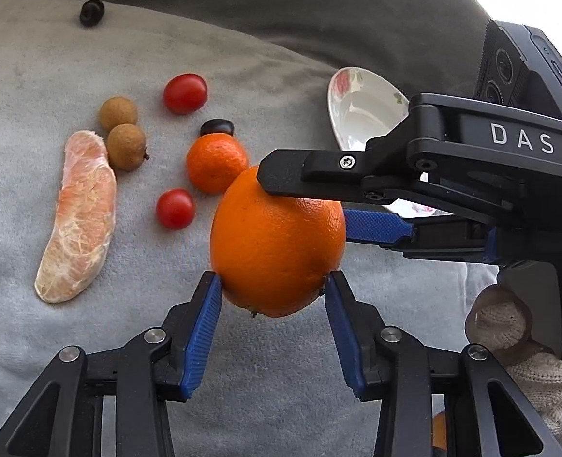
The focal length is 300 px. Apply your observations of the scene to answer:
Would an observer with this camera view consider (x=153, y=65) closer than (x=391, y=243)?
No

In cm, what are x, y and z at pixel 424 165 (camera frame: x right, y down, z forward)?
(3.9, -1.6, 7.3)

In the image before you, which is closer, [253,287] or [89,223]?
[253,287]

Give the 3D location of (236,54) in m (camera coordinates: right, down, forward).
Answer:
(-0.042, -0.162, 0.244)

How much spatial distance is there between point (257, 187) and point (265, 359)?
127mm

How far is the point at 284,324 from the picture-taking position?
0.20 metres

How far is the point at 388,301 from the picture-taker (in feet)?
0.85

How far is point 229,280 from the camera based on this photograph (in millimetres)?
118

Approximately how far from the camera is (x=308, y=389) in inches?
7.76

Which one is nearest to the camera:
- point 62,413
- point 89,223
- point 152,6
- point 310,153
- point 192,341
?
point 62,413

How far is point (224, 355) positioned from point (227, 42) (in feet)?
0.88

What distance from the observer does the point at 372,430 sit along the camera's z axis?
0.21 m

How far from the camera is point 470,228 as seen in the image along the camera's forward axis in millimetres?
136

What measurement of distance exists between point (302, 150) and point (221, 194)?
107mm

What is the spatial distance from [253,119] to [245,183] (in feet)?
0.45

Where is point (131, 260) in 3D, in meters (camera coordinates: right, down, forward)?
(-0.091, 0.021, 0.165)

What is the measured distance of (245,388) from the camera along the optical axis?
177 millimetres

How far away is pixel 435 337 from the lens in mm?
284

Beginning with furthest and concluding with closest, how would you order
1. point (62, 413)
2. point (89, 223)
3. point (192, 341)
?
point (89, 223), point (192, 341), point (62, 413)

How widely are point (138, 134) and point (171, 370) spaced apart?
0.15m

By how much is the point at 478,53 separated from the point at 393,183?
40.8 centimetres

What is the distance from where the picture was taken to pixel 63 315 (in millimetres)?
133

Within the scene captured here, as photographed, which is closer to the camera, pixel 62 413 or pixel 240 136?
pixel 62 413
